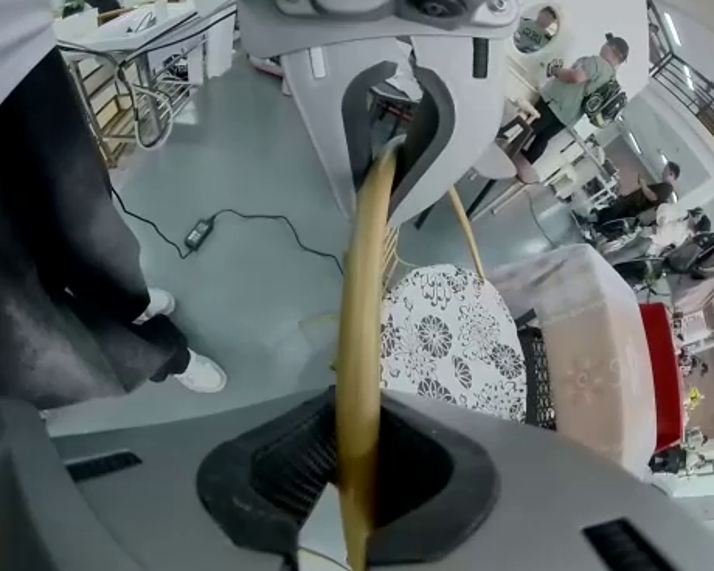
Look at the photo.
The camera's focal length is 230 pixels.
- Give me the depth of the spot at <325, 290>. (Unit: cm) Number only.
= 87
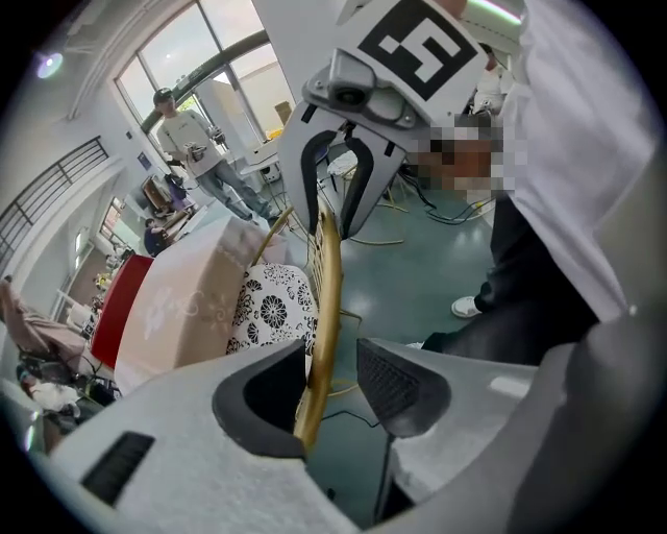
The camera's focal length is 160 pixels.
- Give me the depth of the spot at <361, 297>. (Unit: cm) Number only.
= 88
